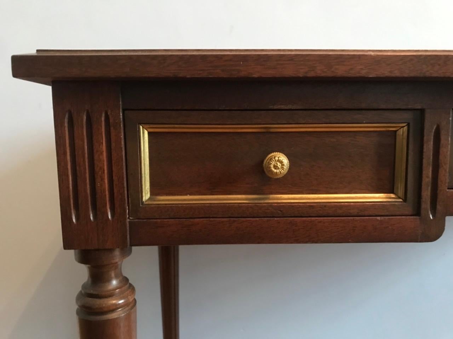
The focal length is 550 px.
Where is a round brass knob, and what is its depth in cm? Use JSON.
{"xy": [276, 165], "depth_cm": 48.6}
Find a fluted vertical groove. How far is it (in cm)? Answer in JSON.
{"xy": [72, 166], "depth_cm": 47.8}
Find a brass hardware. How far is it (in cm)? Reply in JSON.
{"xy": [276, 197], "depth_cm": 49.8}
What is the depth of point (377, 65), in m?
0.456
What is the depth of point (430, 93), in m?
0.489
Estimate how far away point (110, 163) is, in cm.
48.0
